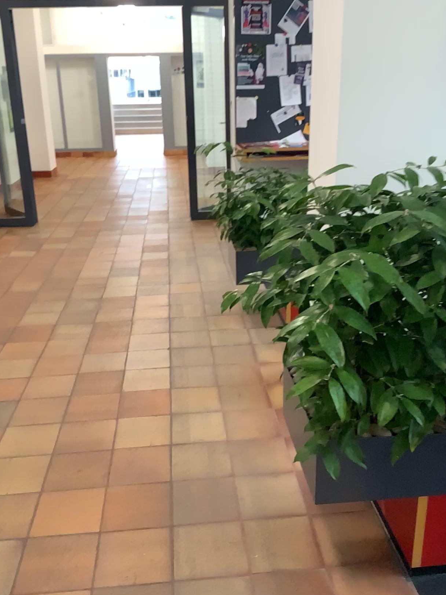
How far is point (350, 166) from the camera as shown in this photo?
2.29 m

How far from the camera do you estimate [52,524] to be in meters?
2.14

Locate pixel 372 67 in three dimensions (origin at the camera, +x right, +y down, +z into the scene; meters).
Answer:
(0.60, -0.92, 2.31)

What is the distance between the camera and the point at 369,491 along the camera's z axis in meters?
1.75

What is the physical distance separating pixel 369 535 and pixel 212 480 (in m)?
0.64

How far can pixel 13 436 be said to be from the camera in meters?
2.68

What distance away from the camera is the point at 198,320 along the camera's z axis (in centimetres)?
389

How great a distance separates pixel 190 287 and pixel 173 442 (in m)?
1.98

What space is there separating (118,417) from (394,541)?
1.39 meters

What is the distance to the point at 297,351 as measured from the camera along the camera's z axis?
1.51 m

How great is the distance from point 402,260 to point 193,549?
1192 millimetres

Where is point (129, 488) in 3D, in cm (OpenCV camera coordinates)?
(-36, 74, 232)

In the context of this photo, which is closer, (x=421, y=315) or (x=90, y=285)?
(x=421, y=315)

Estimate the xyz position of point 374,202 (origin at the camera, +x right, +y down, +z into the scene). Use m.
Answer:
(0.45, -0.28, 1.72)

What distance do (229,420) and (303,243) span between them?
53.0 inches

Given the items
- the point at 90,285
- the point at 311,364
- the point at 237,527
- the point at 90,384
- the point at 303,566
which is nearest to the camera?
the point at 311,364

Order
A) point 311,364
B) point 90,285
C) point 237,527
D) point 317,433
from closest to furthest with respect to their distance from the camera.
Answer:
point 311,364
point 317,433
point 237,527
point 90,285

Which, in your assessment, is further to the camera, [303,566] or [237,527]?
[237,527]

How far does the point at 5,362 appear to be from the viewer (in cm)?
342

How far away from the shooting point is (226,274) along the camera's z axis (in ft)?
14.3

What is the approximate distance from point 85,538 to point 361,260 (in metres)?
1.39

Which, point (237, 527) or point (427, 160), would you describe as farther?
point (237, 527)

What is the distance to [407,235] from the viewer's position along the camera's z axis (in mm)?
1555
